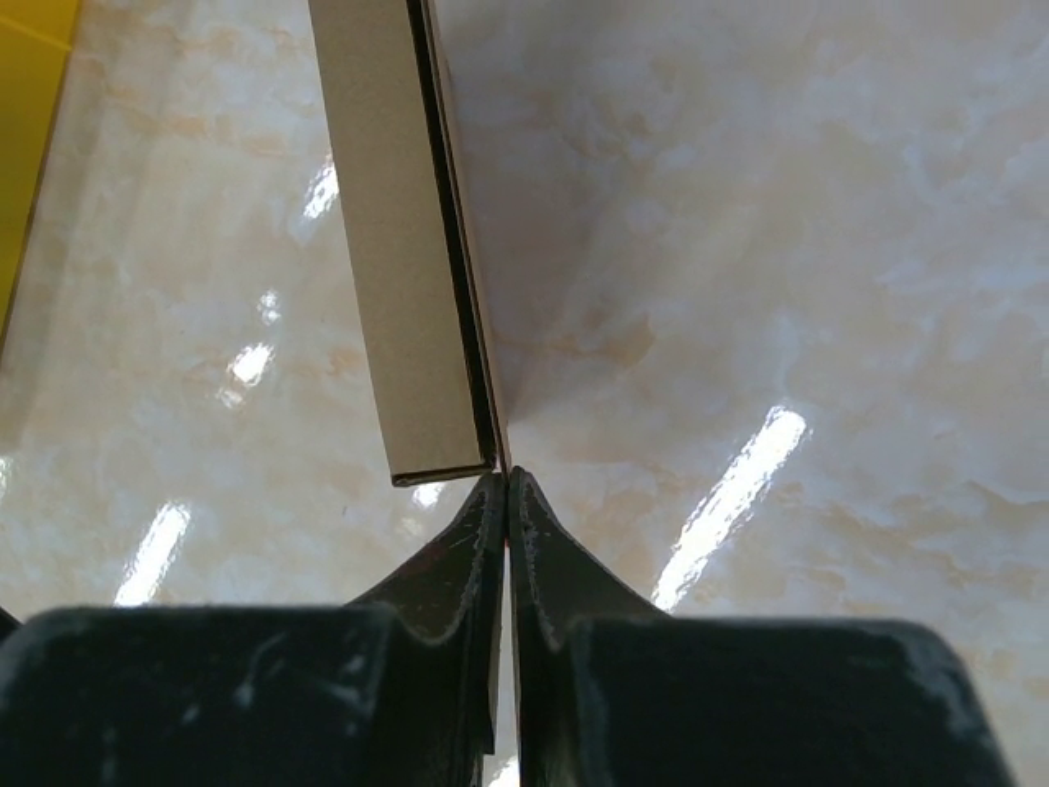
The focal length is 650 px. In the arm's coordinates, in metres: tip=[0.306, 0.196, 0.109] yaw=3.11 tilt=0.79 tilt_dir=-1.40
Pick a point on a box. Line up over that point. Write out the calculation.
Box: pixel (384, 72)
Where the gripper would land: (561, 427)
Offset right in the picture ≈ -0.033 m
Offset up in the picture ≈ 0.096 m
Picture right, in the arm's axes = (cos(yaw), sin(yaw)) = (cos(3.11), sin(3.11)) = (-1.000, 0.032)
Picture up, in the arm's axes = (-sin(yaw), cos(yaw)) = (-0.032, -1.000)
Move = offset right * picture right + offset up * picture up = -0.033 * (-1.000, 0.032) + 0.096 * (-0.032, -1.000) = (0.030, -0.097) m
Target = tip + move = (0.306, 0.196) + (0.030, -0.097) = (0.336, 0.099) m
Length of the move = sqrt(0.030^2 + (-0.097)^2) = 0.102 m
Lined up to begin with (within 0.02 m)? 0.102 >= 0.02, so no
